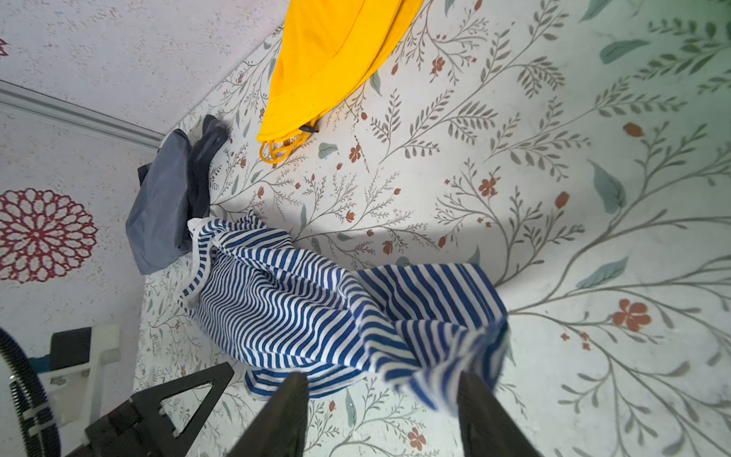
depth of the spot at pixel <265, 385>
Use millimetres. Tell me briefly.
The depth of the spot at pixel <265, 385> is 339 millimetres.
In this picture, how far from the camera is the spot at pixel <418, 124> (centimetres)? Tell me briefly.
From the viewpoint of this photo, the spot at pixel <418, 124> is 26.1 centimetres away.
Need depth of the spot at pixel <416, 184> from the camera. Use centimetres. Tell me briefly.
In this image, the depth of the spot at pixel <416, 184> is roughly 25.5 centimetres.
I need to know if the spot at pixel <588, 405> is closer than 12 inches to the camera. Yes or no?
yes
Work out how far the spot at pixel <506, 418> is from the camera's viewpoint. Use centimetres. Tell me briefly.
The camera sees the spot at pixel <506, 418> at a depth of 7.3 centimetres.
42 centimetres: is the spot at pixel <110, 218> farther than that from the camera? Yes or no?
yes
